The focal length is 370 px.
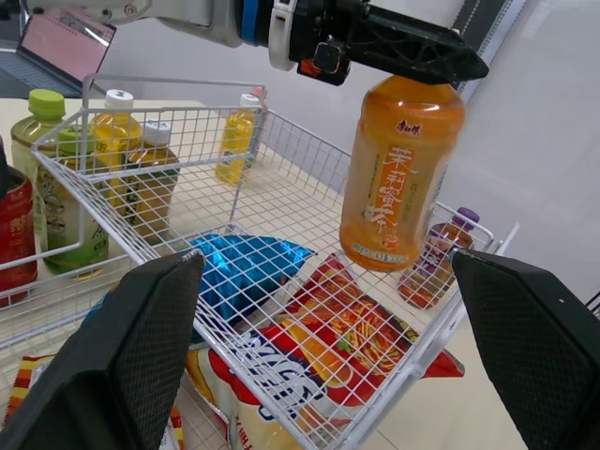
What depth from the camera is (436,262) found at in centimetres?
50.9

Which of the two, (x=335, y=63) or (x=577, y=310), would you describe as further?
(x=335, y=63)

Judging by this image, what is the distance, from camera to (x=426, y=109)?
20.0 cm

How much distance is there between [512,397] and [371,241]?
6.87 inches

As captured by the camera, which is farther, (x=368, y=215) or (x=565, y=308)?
(x=368, y=215)

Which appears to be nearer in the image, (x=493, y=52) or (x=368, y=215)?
(x=368, y=215)

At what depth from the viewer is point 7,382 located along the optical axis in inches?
11.23

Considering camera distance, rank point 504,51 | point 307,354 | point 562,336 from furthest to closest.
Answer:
point 504,51
point 307,354
point 562,336

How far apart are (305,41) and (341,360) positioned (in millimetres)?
230

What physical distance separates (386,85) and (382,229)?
0.089m

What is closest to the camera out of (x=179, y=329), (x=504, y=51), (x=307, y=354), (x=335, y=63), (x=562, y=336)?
(x=562, y=336)

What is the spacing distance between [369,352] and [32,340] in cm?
29.7

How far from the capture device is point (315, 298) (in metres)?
0.341

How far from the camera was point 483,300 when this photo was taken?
0.290 feet

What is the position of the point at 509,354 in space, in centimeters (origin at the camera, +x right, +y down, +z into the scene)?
(4.3, 2.7, 7.6)

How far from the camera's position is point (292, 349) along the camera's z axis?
300 millimetres

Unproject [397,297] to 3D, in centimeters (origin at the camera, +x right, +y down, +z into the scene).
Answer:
(13.9, 10.5, 54.1)

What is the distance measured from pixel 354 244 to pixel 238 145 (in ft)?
1.282

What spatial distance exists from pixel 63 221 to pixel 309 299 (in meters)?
0.241

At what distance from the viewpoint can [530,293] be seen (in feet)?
0.232

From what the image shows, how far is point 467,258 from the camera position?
0.320ft

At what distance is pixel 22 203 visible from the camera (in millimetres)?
291

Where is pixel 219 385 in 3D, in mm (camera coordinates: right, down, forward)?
(-61, 117, 268)
